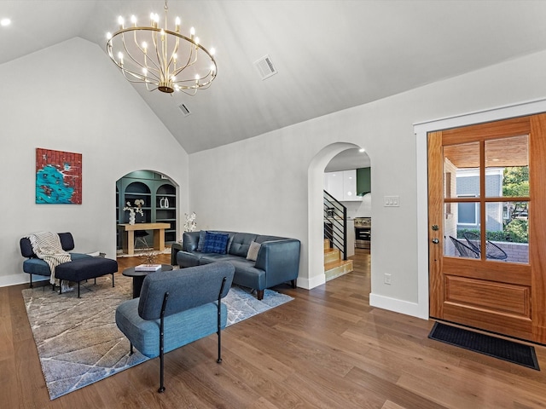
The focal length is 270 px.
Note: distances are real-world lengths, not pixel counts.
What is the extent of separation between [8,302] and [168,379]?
3.24 metres

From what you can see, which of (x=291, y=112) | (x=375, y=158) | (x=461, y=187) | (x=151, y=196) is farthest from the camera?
(x=151, y=196)

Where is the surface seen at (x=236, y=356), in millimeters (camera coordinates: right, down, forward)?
(-316, 1328, 2340)

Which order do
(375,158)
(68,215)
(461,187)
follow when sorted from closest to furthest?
(461,187)
(375,158)
(68,215)

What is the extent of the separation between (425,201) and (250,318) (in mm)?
2446

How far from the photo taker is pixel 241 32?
353cm

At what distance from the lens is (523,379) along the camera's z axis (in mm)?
2016

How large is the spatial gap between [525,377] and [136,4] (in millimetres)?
6031

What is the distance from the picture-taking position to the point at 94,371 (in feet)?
6.95

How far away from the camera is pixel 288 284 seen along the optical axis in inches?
177

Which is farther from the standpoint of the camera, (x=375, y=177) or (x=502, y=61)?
(x=375, y=177)

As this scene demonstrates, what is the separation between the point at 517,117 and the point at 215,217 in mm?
5251

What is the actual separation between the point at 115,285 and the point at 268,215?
111 inches

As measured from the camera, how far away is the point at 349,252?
6449mm

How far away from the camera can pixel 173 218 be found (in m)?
9.78

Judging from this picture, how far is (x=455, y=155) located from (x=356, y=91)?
56.2 inches

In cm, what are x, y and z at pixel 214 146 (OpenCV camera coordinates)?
(-134, -134, 614)

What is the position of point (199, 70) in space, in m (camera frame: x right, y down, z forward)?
(-1.23, -2.24, 4.48)

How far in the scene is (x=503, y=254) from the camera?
2.69 meters

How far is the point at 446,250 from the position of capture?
118 inches

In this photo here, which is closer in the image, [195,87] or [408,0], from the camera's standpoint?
[408,0]

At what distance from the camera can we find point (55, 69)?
4945 millimetres

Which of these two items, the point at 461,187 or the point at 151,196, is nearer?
the point at 461,187
